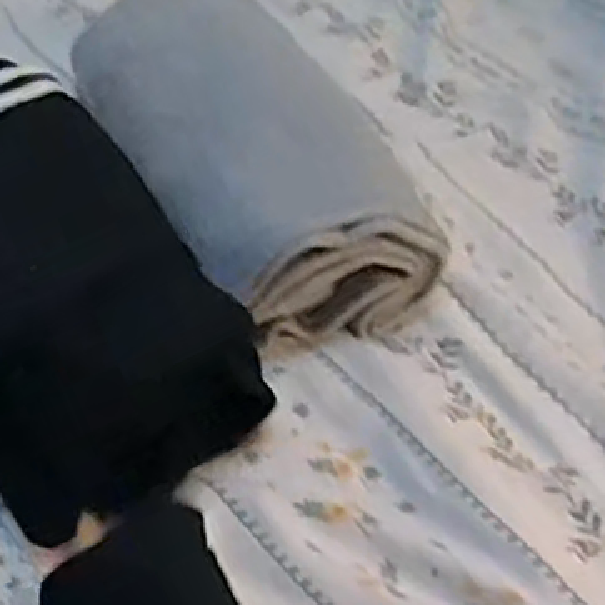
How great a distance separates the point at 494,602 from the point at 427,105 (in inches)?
14.48

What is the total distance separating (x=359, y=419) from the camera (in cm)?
51.2

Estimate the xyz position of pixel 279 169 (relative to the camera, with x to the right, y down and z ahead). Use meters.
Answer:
(-0.013, -0.068, 0.529)

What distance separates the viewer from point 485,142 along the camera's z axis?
66.6 centimetres

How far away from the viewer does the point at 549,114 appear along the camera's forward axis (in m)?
0.684

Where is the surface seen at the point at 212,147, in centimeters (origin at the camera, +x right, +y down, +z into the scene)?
(-5.0, -8.3, 55.3)

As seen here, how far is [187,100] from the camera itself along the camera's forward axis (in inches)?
22.60

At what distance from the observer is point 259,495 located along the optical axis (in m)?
0.471

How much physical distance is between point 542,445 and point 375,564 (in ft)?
0.379

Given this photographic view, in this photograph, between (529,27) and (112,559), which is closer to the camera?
(112,559)

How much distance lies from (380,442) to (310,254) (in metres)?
0.100

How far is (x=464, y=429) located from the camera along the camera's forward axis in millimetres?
512

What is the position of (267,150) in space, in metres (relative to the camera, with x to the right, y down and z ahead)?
(-0.020, -0.079, 0.539)

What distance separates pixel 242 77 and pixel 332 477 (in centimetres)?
23.3

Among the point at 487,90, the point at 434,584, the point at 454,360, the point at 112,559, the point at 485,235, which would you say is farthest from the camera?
the point at 487,90

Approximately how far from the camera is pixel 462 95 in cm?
70.5

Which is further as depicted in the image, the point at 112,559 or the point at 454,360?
the point at 454,360

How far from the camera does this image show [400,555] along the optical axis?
45.8 cm

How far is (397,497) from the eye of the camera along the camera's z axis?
0.481 m

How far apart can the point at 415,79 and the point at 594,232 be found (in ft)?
0.578

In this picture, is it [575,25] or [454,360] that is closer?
[454,360]

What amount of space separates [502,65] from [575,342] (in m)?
0.244

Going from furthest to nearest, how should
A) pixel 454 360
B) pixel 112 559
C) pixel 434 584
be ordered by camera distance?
pixel 454 360
pixel 434 584
pixel 112 559
